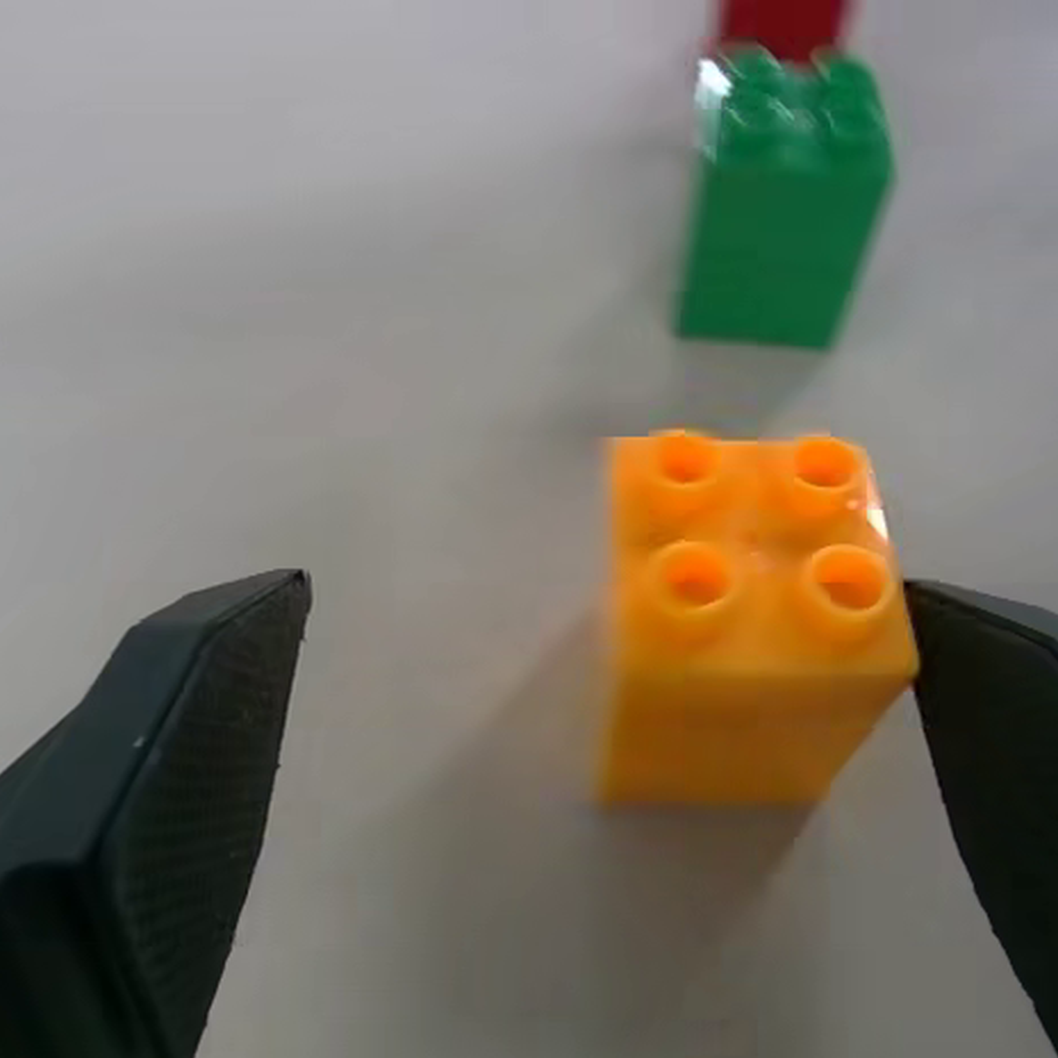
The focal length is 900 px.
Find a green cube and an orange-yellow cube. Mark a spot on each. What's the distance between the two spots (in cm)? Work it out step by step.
Green cube: at (786, 205), depth ≈ 16.0 cm
Orange-yellow cube: at (749, 615), depth ≈ 9.8 cm
Gap in the image plane ≈ 7.2 cm
Depth gap = 16.0 - 9.8 = 6.2 cm
Total distance = sqrt(gap in the image plane^2 + depth gap^2) = sqrt(7.2^2 + 6.2^2) = 9.5 cm
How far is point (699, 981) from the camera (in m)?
0.12
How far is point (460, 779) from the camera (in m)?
0.13
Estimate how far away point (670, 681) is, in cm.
9.8
